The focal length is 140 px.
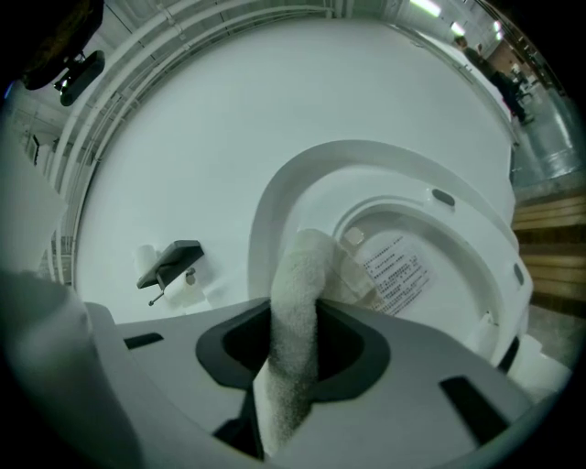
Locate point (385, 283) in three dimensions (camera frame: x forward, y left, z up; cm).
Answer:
(16.9, -12.7, -7.3)

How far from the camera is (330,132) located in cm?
36.7

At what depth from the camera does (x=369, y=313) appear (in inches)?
2.80

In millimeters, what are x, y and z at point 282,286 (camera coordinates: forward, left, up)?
(94, 9, -39)

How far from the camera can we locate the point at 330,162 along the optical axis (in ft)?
0.730

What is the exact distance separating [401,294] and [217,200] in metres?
0.481

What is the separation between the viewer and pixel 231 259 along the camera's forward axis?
0.365 metres

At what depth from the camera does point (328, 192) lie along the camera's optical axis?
21.9 cm

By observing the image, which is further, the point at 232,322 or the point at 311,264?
the point at 311,264

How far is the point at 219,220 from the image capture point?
0.375 m

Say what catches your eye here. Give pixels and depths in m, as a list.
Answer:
- white terry cloth (298,310): 0.082 m

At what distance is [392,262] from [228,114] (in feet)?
2.206

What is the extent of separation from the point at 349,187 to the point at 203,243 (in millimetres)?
414

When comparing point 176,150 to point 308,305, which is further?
point 176,150

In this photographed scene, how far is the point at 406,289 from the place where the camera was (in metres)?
0.160

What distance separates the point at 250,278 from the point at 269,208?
100mm

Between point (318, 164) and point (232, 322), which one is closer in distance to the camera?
point (232, 322)

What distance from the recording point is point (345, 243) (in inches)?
7.59
